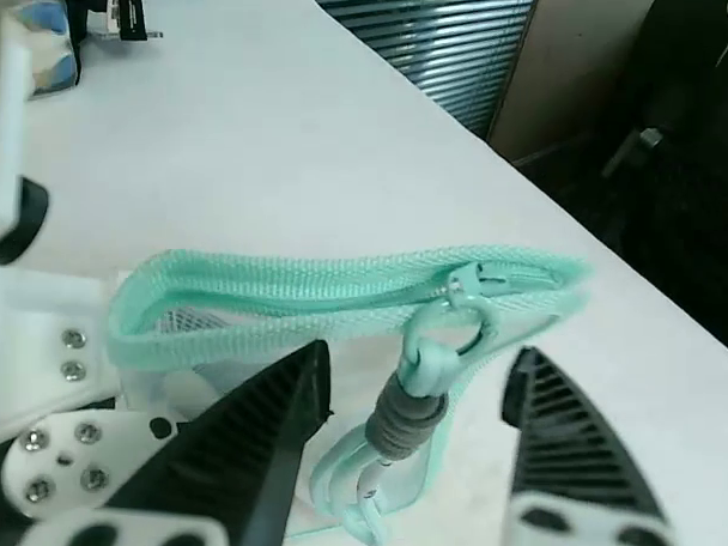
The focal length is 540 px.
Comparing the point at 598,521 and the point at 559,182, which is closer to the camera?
the point at 598,521

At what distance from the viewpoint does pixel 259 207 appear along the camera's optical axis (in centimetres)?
41.8

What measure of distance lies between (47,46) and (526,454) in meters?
0.464

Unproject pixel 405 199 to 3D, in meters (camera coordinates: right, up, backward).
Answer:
(0.035, 0.063, -0.462)

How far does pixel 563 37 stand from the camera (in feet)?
2.969

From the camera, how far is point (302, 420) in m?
0.111

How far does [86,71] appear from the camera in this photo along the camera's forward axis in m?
0.474

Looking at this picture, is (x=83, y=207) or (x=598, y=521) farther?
(x=83, y=207)

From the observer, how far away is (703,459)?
14.34 inches

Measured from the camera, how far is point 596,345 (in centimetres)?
40.9

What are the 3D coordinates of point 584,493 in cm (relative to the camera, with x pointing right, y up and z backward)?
(3.4, -3.4, -8.2)

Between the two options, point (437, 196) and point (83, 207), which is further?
point (437, 196)

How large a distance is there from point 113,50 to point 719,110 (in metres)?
0.631

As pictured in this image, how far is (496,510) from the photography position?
1.025 feet

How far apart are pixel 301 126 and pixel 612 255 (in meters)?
0.300

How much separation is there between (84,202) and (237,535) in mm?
367

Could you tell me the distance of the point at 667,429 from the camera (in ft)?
1.228
